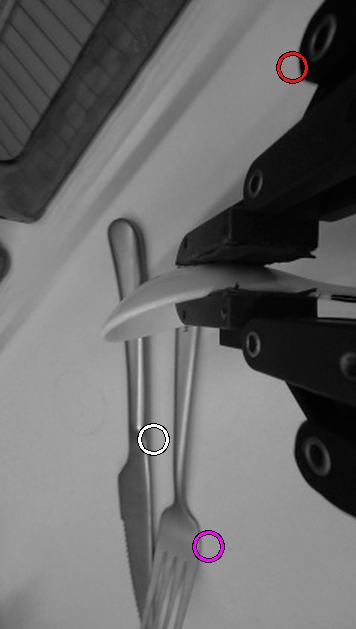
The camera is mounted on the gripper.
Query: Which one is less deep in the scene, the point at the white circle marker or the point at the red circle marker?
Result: the point at the red circle marker
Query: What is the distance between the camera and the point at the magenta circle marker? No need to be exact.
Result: 0.16 metres
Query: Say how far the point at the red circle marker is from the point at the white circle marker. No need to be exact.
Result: 0.18 metres
